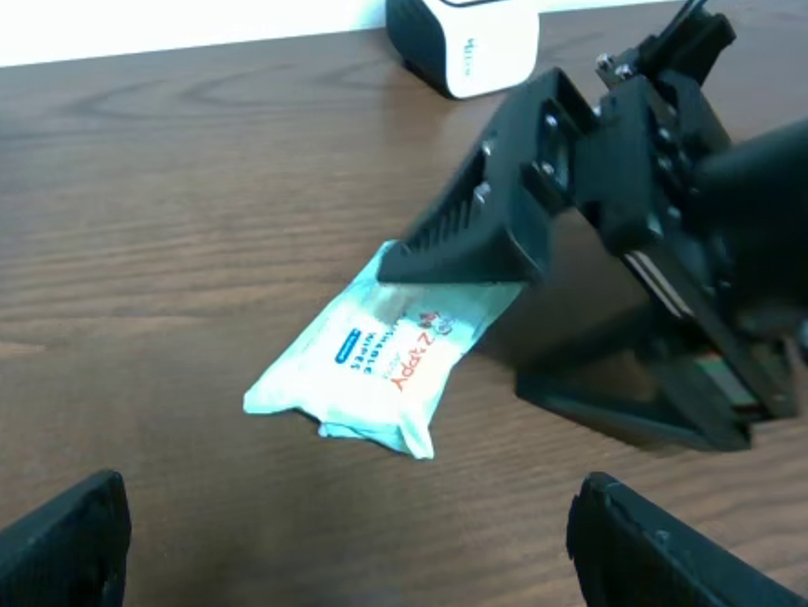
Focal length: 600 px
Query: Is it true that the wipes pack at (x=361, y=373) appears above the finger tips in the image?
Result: yes
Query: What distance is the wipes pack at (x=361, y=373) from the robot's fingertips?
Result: approx. 15.0 centimeters
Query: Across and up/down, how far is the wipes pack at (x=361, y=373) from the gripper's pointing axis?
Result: right: 0.7 centimeters, down: 6.5 centimeters
